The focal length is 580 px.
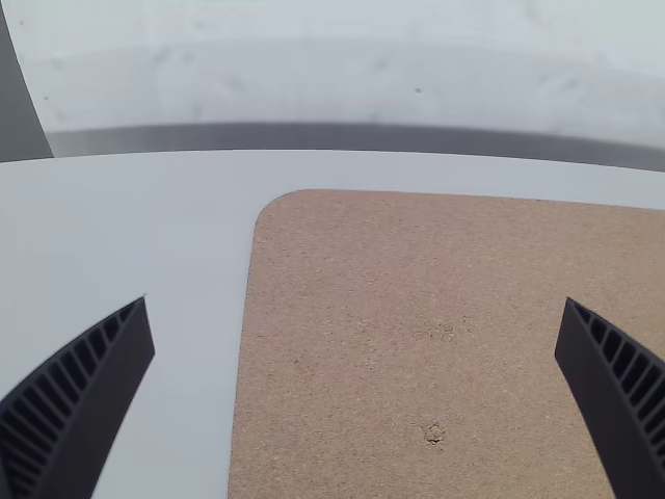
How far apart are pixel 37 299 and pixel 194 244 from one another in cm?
13.4

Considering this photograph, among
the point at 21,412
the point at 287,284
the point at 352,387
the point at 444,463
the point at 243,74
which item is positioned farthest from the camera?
the point at 243,74

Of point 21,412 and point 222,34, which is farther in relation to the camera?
point 222,34

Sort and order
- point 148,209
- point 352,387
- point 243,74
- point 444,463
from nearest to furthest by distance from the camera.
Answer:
point 444,463
point 352,387
point 148,209
point 243,74

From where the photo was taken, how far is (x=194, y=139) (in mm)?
818

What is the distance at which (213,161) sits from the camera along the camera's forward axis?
0.447m

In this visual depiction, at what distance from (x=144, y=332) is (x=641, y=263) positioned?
39.5 centimetres

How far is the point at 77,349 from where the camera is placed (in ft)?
0.325

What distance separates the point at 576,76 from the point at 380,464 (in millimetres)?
615

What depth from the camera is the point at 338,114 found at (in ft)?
2.570

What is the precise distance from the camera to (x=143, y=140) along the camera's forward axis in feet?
2.673

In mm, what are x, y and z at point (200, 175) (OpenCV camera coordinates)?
(-126, -67, 438)

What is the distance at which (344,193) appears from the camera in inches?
16.99

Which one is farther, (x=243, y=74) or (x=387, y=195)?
(x=243, y=74)

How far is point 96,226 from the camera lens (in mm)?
406

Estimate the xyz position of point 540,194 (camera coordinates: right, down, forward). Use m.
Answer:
(0.148, -0.053, 0.444)

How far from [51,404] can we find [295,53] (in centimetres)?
68.2

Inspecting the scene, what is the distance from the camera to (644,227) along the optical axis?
0.429 meters

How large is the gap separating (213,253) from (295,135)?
1.485 feet

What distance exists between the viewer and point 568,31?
2.135ft

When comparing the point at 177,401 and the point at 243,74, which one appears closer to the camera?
the point at 177,401

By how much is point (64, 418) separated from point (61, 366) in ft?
0.035

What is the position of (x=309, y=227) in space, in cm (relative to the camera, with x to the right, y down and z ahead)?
(-3.5, -2.3, 41.2)
